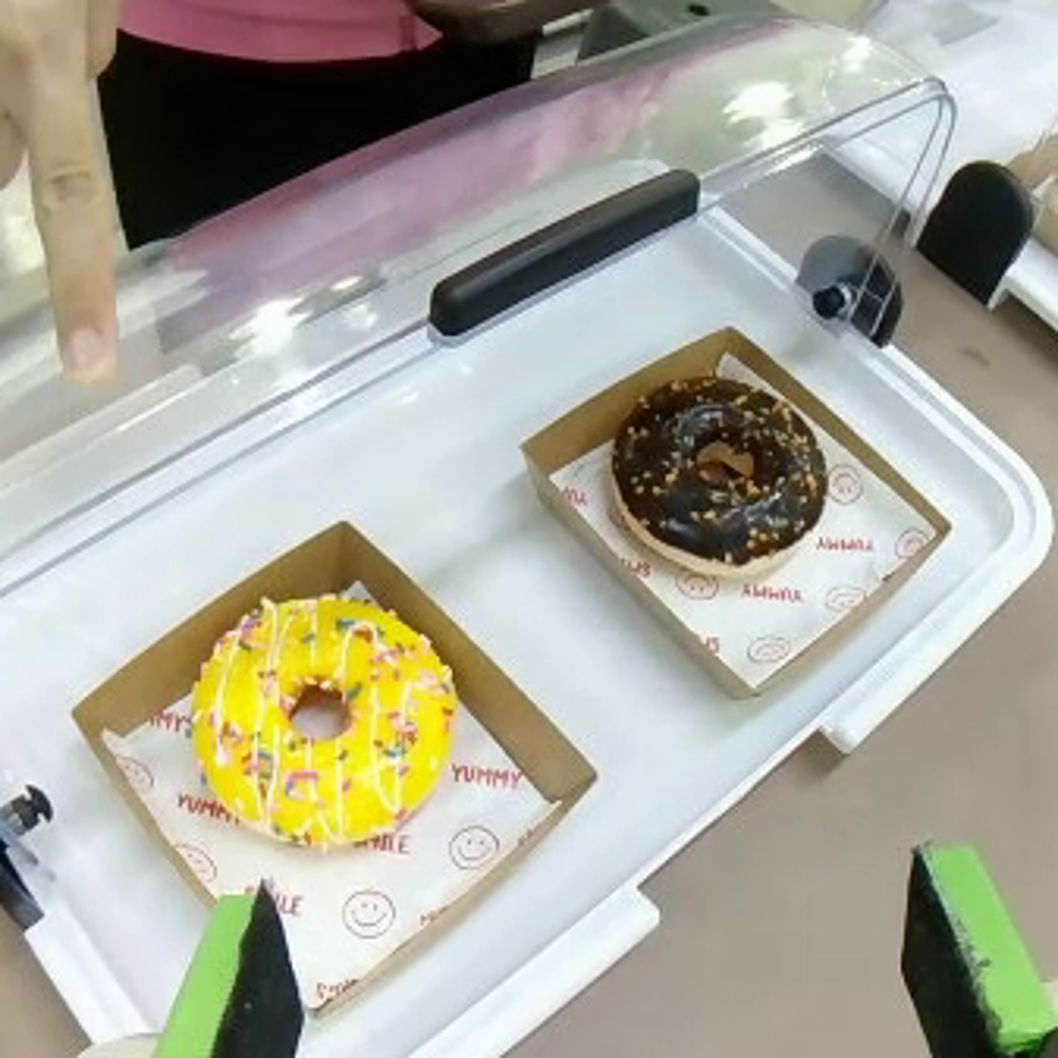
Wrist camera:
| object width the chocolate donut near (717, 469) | 9 cm |
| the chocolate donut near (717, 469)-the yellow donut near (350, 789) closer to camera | The yellow donut |
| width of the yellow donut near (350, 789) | 9 cm |
